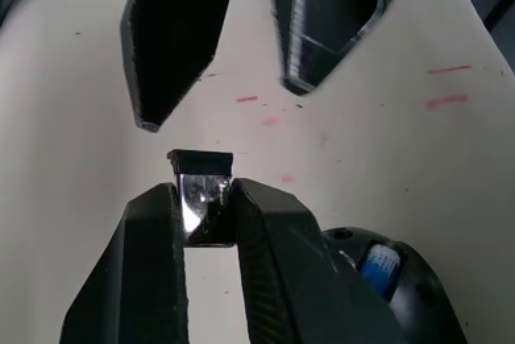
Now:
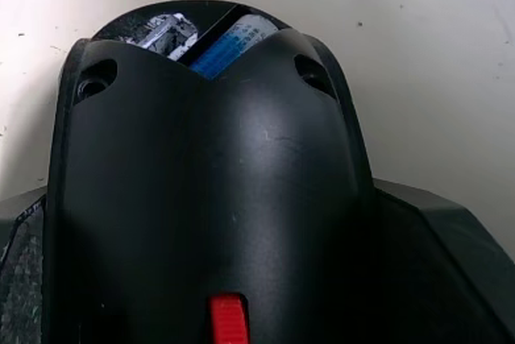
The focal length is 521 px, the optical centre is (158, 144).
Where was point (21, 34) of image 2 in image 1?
hidden
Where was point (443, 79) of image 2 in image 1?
[460, 219]
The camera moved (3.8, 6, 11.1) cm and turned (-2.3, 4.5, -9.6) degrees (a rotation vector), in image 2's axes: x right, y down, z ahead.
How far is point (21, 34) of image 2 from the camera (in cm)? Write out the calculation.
Match in image 1: hidden, so can't triangulate
Estimated depth ≈ 13.7 cm
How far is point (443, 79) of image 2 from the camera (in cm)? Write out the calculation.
Match in image 1: (460, 219)
Lens distortion: small
With the camera's turn undone = (460, 219) rotated by (2.3, -4.5, 9.6) degrees = (392, 239)
Shift in y = 239 - 79 = 160 px
Pixels from centre = 239 - 144 = 95 px
Depth = (focal length × move down - pixels from centre × move ahead) / shift = (521 × 6 - 95 × 11.1) / 160 = (3126 - 1054.5) / 160 = 2071.5 / 160 = 12.9 cm
